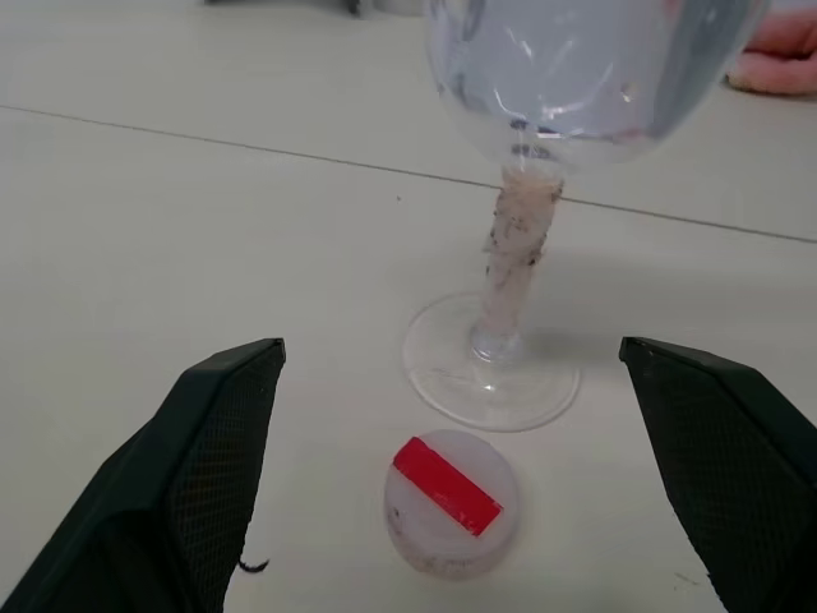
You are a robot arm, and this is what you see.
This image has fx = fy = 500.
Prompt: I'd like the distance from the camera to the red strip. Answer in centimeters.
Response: From the viewpoint of this photo, the red strip is 16.1 centimetres away.

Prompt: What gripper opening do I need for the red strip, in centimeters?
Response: The red strip measures 1.2 centimetres across.

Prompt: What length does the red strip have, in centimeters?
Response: In the real world, the longest dimension of the red strip is about 3.5 centimetres.

